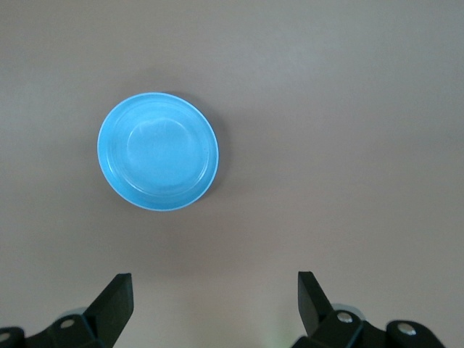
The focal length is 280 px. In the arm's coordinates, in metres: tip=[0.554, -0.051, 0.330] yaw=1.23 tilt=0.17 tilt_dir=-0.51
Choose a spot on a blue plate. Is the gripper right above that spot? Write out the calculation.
Blue plate: at (158, 151)
Going straight down, the gripper lands at: (230, 156)
Offset right in the image ≈ -0.124 m
Offset up in the image ≈ 0.010 m
Image right, in the arm's axes = (cos(yaw), sin(yaw)) = (cos(1.23), sin(1.23)) = (0.334, 0.942)
Image up, in the arm's axes = (-sin(yaw), cos(yaw)) = (-0.942, 0.334)
Move = offset right × image right + offset up × image up = -0.124 × (0.334, 0.942) + 0.010 × (-0.942, 0.334) = (-0.051, -0.113) m
Goal = tip + move = (0.554, -0.051) + (-0.051, -0.113) = (0.503, -0.164) m
Length of the move = √((-0.051)² + (-0.113)²) = 0.124 m
Lined up (within 0.02 m)? 0.124 ≥ 0.02, so no
